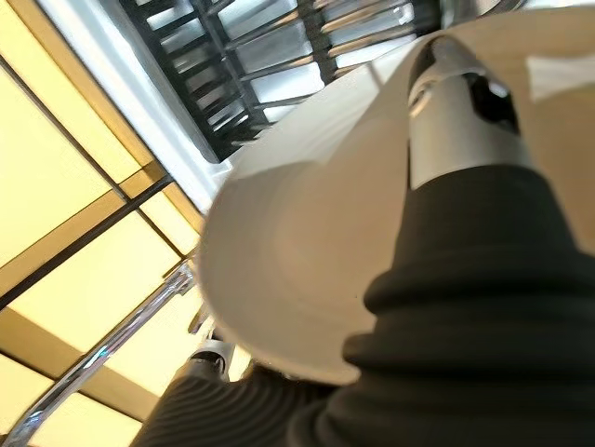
Question: how far away is the surface at (562, 369) from the camera in this shot
Answer in centimetres. Format: JSON
Answer: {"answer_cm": 3.7}

